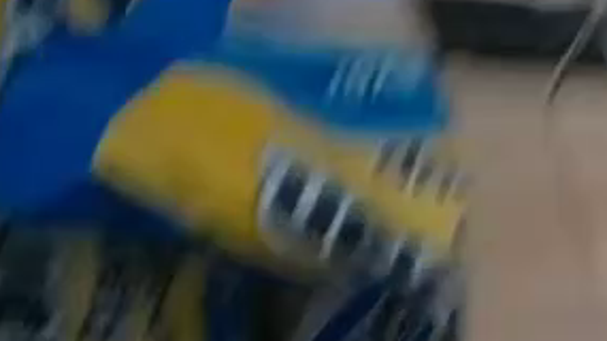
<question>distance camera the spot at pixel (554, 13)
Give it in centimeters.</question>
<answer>Around 25.5 centimeters</answer>
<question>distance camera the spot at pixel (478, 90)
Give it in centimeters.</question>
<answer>Around 23.5 centimeters</answer>
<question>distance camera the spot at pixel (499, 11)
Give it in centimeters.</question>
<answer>Around 24.7 centimeters</answer>
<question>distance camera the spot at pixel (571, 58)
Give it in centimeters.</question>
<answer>Around 25.3 centimeters</answer>
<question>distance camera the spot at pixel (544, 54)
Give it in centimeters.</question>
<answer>Around 24.9 centimeters</answer>
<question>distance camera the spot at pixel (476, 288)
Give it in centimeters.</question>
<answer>Around 21.0 centimeters</answer>
